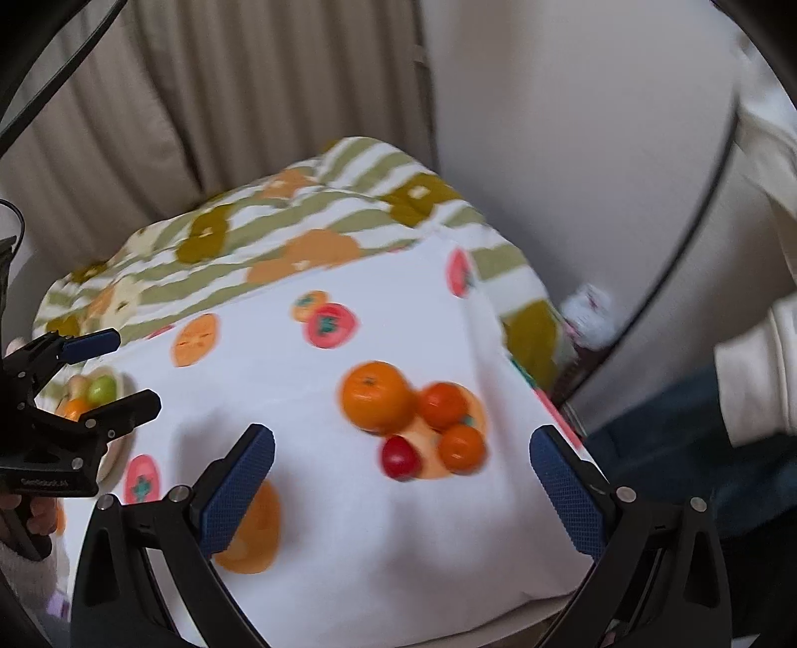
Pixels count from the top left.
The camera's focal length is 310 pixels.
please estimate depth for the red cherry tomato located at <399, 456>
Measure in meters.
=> It's about 0.213 m away.
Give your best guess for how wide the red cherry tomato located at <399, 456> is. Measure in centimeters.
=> About 3.1 cm, judging by the image.
